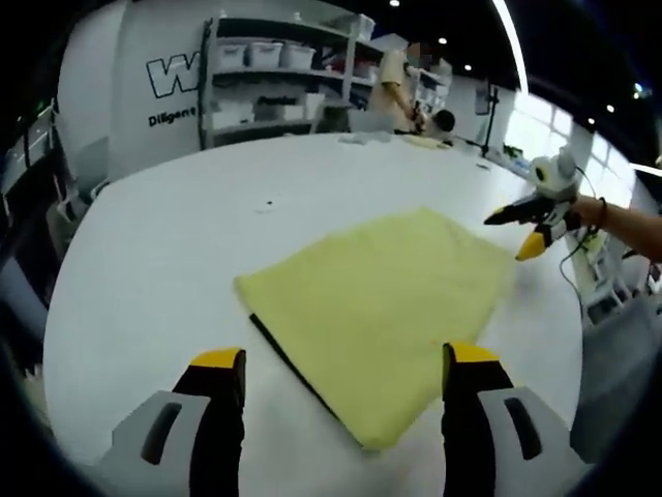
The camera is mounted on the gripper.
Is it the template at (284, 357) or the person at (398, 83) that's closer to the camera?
The nearer one is the template.
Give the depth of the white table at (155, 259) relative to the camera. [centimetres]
The white table at (155, 259) sits about 22.9 centimetres away.
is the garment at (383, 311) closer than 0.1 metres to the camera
nope
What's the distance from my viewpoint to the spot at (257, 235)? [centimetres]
About 29.3 centimetres.
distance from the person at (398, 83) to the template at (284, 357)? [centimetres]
It's about 167.0 centimetres.
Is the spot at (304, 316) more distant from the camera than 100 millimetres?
yep
